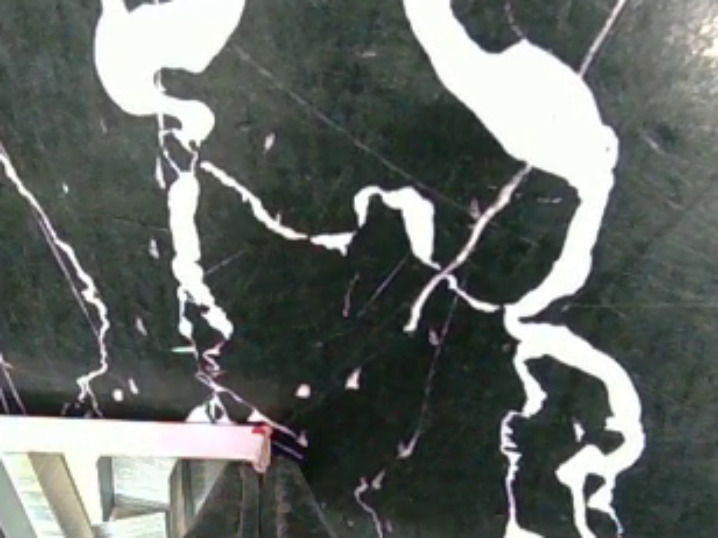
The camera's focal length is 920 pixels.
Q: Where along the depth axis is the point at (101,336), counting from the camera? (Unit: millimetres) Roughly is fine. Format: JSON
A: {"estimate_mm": 140}
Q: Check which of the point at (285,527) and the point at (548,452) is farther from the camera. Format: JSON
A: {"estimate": "point at (548,452)"}
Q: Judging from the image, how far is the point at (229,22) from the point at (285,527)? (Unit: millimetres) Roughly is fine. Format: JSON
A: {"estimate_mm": 62}
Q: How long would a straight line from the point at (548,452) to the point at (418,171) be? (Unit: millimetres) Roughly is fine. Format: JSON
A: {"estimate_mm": 48}
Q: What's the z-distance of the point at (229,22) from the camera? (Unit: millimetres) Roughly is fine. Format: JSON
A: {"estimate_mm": 113}
